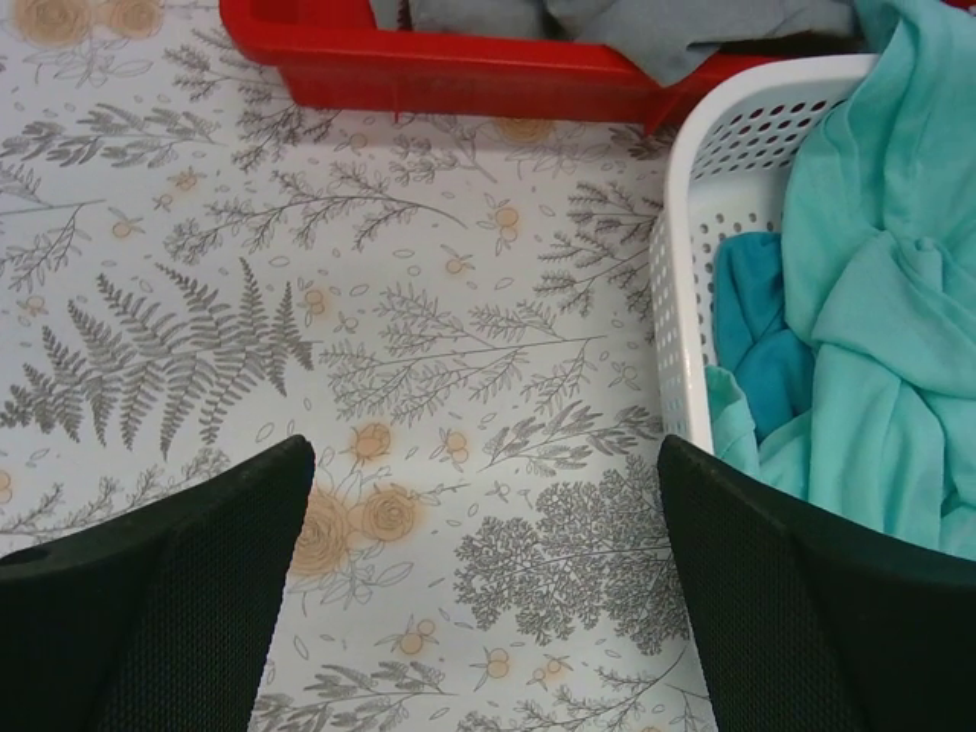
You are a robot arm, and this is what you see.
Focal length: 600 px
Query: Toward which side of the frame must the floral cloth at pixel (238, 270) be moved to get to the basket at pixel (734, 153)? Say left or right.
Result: Right.
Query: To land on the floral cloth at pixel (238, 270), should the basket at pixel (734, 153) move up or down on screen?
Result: Down.
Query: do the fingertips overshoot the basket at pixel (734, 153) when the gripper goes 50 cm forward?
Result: Yes.
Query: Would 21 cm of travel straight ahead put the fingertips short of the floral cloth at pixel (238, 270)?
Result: No.
